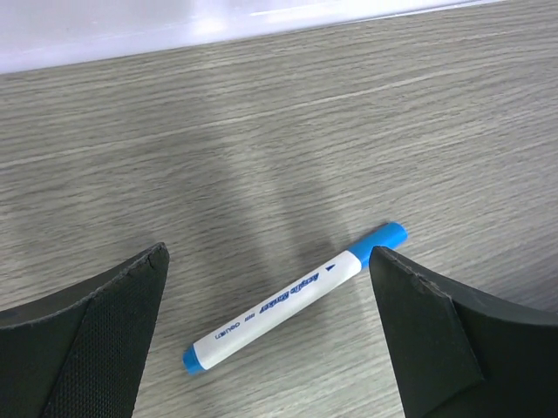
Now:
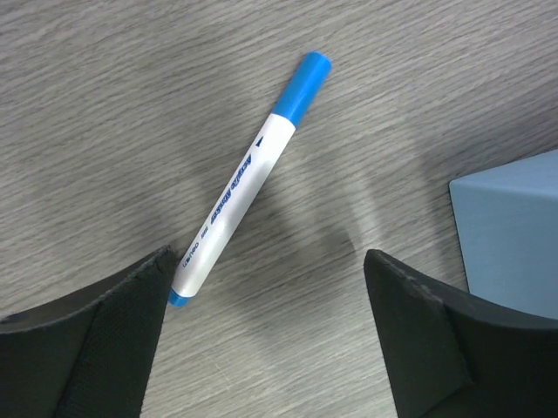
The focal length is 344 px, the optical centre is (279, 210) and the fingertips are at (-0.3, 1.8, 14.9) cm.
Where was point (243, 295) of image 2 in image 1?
out of view
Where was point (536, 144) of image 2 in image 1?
[552, 303]
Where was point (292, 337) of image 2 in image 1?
out of view
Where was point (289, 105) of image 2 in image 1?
[363, 254]
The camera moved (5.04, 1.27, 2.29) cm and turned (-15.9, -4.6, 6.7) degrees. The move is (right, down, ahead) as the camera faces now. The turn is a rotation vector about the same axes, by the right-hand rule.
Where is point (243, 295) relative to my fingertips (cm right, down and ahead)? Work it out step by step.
Same point in image 1: out of view, so can't triangulate
Estimated depth ≈ 16.0 cm
Right of the camera = (x − centre x) × depth ÷ focal length = (243 − 279) × 16.0 ÷ 344 = -1.7 cm
Down from the camera = (y − centre y) × depth ÷ focal length = (295 − 210) × 16.0 ÷ 344 = 4.0 cm
Offset = (right, down, depth) − fingertips = (-1.7, 4.0, 16.0) − (-0.3, 1.8, 14.9) = (-1.4, 2.2, 1.1) cm
Between the fingers? no
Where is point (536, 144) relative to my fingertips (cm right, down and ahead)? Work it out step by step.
Same point in image 1: (552, 303)
Lens distortion: small
Corrected for the turn = (552, 303) rotated by (15.9, 4.6, -6.7) degrees = (597, 173)
Disparity in x = 597 − 536 = 61 px
Pixels from centre = 597 − 279 = 318 px
Depth = (focal length × move right − pixels from centre × move ahead) ÷ disparity = (344 × 5.04 − 318 × 2.29) ÷ 61 = (1733.76 − 728.22) ÷ 61 = 1005.54 ÷ 61 = 16.5 cm
Right of the camera ≈ 12.5 cm
Down from the camera ≈ -3.2 cm
Offset = (right, down, depth) − fingertips = (12.5, -3.2, 16.5) − (-0.3, 1.8, 14.9) = (12.8, -5.0, 1.6) cm
Between the fingers? no
